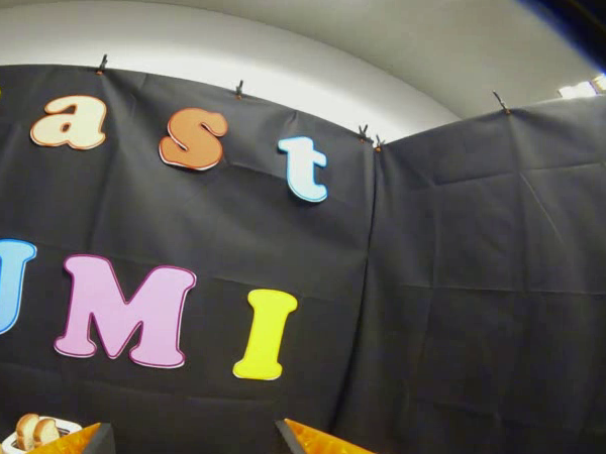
more remote of pixel column 154, row 289 and pixel column 273, row 285:
pixel column 273, row 285
distance camera to pixel column 133, row 271 (inches):
29.9
deeper object, pixel column 344, row 242 vs pixel column 358, row 66:
pixel column 358, row 66
pixel column 385, row 96 vs pixel column 222, row 45 farther:
pixel column 385, row 96
true distance pixel column 222, row 45 to pixel column 344, row 242 (inches):
44.9
estimated 3D distance, pixel column 358, row 66 to pixel column 154, row 289 (inches):
72.0
pixel column 273, row 285 / pixel column 385, row 96 distance (inches):
58.5
